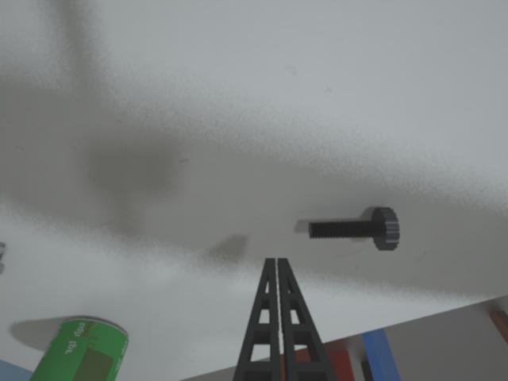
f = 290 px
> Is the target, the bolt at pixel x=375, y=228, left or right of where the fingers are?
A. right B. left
A
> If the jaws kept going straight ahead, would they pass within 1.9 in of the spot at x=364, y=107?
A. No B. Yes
A
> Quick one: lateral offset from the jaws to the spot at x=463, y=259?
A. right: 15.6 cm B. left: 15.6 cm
A
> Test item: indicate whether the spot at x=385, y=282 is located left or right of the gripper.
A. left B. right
B
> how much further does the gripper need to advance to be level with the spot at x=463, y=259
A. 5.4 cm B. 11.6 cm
A
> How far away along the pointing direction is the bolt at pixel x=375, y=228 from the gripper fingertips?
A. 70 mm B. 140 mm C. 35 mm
C
